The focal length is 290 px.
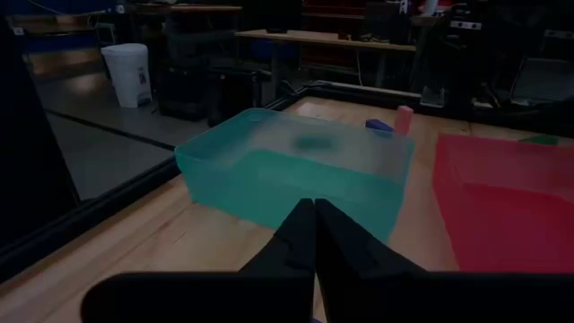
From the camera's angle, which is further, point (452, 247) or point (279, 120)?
point (279, 120)

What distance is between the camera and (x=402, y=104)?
702 mm

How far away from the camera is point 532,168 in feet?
1.28

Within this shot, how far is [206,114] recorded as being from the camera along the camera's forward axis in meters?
2.92

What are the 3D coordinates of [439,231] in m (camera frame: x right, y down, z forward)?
(0.172, 0.076, 0.331)

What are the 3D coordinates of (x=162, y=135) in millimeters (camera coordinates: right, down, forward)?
(-1127, -256, 2586)

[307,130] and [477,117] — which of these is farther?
[477,117]

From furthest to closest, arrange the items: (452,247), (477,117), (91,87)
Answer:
1. (91,87)
2. (477,117)
3. (452,247)

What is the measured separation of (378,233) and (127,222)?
0.922 feet

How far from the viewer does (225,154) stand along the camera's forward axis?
0.44 meters

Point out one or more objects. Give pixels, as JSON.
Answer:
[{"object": "teal tray", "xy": [296, 180]}]

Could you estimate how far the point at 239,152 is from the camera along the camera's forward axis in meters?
0.47

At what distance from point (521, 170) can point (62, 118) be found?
361.7 centimetres

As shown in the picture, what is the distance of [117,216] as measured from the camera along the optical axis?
1.126ft

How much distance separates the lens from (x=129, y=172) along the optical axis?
80.71 inches

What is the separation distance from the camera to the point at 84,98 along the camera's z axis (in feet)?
11.38

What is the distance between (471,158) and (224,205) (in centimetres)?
34.4

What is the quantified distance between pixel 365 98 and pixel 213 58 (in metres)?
3.33
